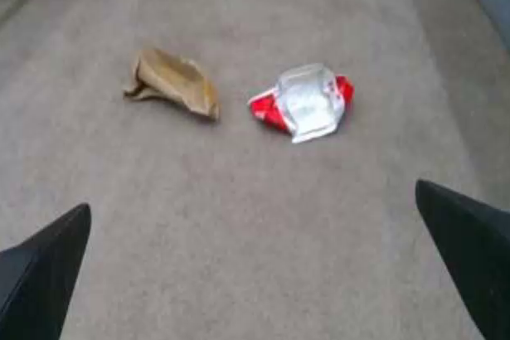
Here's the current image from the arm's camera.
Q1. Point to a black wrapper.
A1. can't see any black wrapper

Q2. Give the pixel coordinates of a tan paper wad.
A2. (173, 84)

